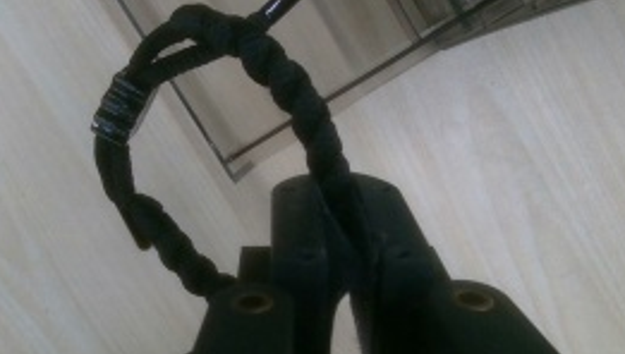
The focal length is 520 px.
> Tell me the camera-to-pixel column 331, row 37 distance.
Looks like 199 mm.
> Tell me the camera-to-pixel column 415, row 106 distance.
Looks like 205 mm.
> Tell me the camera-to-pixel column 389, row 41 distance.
Looks like 200 mm.
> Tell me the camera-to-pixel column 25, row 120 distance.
Looks like 199 mm.
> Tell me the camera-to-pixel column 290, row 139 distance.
Looks like 206 mm.
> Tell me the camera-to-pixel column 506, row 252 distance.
Looks like 217 mm.
